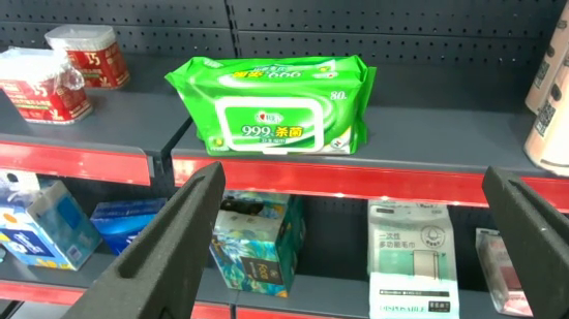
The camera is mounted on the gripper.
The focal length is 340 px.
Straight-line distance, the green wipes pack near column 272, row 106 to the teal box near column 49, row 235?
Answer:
0.596 m
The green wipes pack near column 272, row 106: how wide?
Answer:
0.104 m
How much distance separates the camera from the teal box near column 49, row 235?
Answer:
0.656 m
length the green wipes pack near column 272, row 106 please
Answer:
0.195 m
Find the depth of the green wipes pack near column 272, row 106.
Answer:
0.350 m
